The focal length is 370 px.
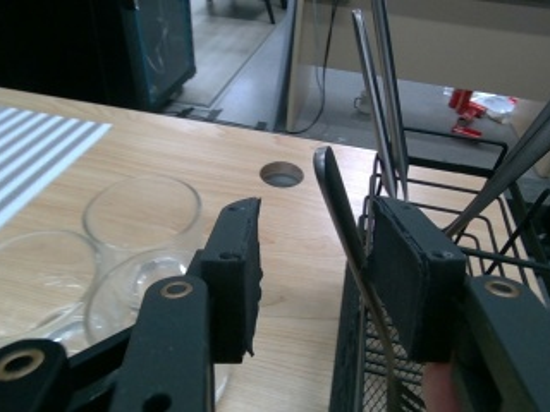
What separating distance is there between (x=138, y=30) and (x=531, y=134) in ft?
4.98

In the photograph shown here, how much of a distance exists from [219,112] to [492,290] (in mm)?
1916

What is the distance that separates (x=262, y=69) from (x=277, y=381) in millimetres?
2316

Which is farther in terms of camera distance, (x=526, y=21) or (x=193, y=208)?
(x=526, y=21)

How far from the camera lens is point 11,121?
47.8cm

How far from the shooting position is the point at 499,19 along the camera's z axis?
1.29 meters

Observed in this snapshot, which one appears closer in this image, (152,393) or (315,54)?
(152,393)

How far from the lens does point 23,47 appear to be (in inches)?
53.18

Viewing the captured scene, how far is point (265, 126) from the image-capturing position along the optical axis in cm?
180.8

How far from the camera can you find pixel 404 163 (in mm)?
211

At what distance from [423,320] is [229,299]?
0.127 ft

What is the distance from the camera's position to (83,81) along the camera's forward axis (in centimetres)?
139.3

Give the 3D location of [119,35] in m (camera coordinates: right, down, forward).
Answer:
(-0.560, -0.618, 1.356)

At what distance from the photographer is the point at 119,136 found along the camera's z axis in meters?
0.47

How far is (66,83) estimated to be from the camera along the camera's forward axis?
1410 mm

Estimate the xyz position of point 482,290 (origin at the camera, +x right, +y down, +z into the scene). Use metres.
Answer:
(0.037, 0.015, 0.066)

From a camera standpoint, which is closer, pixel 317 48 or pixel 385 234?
pixel 385 234

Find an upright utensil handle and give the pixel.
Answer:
[334, 198]

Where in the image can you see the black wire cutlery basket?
[348,361]
